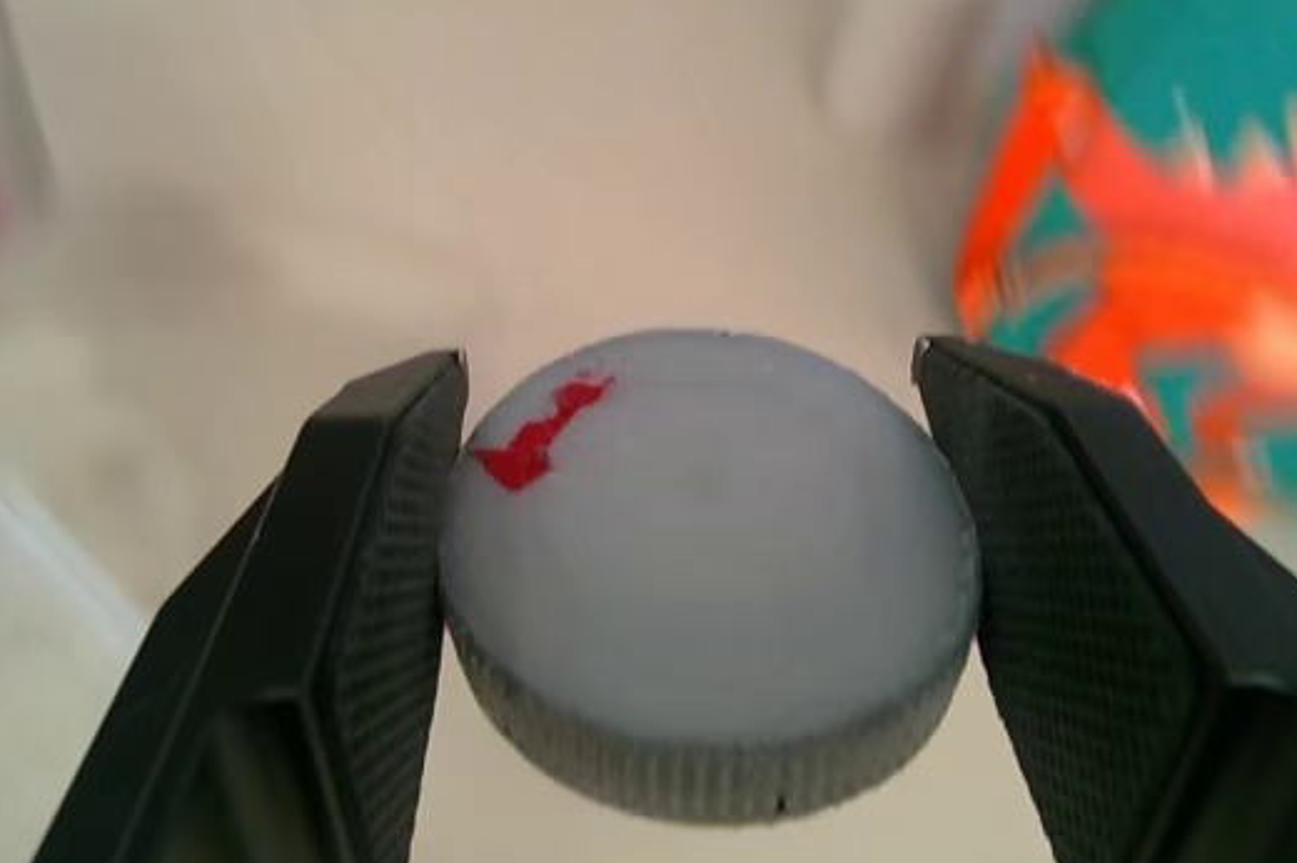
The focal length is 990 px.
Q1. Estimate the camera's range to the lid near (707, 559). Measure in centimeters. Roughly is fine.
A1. 8

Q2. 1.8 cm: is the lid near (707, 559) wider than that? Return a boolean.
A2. True

